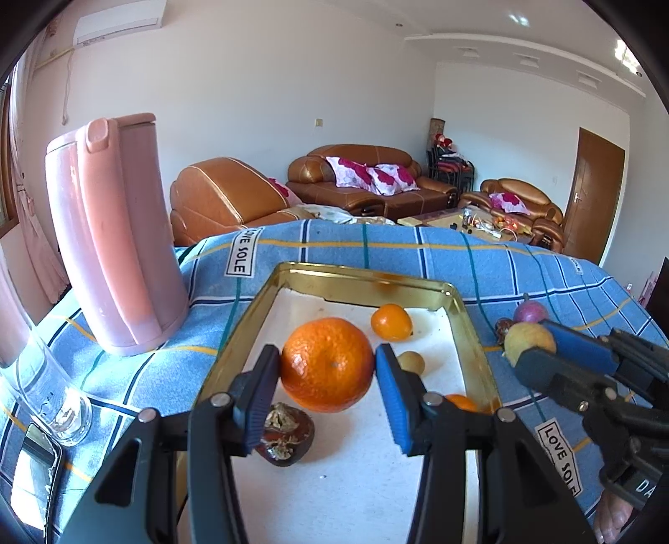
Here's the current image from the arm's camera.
The gold tray at (268, 293) has a depth from the camera of 0.25 m.
Pixel (347, 79) sits deeper in the scene than pixel (152, 130), by 2.10 m.
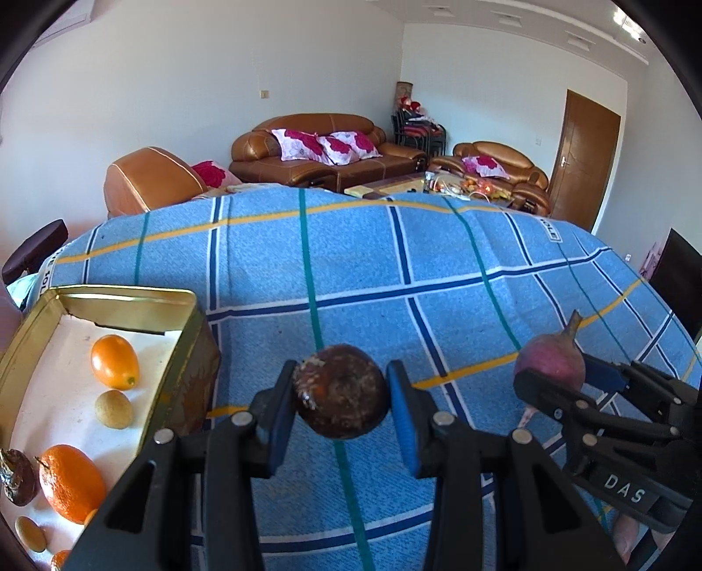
The dark brown fruit at (341, 391) has a depth from the camera of 0.10 m.
Pixel (219, 227) sits deeper in the scene than the gold tin at (184, 352), by 0.09 m.
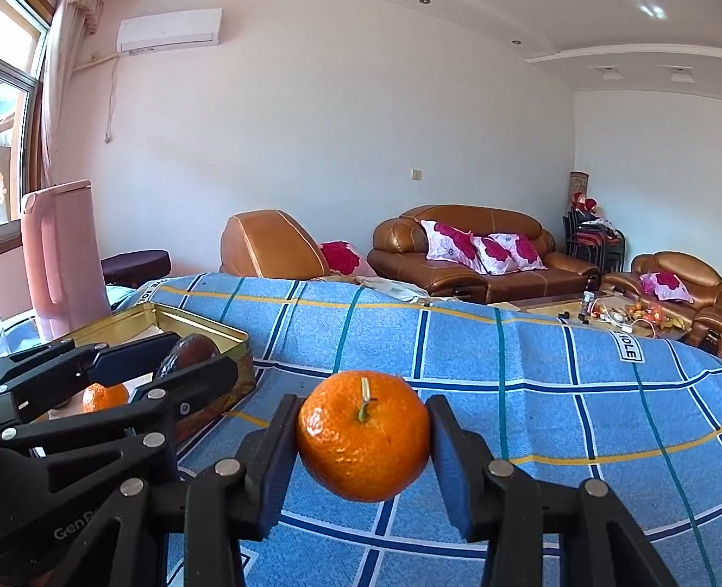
The mandarin at (364, 435) has a depth from the camera of 0.09 m.
Pixel (617, 164) sits deeper in the scene than pixel (351, 509), by 2.78 m.
